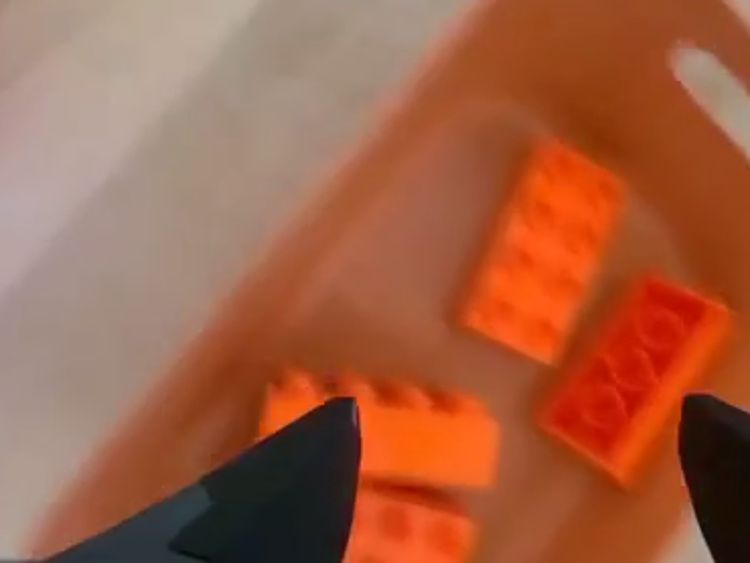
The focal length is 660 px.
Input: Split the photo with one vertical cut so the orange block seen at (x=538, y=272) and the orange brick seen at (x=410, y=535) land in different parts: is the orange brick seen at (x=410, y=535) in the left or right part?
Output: left
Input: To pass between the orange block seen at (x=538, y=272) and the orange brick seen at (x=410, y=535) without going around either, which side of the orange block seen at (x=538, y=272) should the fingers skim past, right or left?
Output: left
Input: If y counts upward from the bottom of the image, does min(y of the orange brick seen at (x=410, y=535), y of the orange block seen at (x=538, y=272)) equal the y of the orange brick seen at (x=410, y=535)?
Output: yes
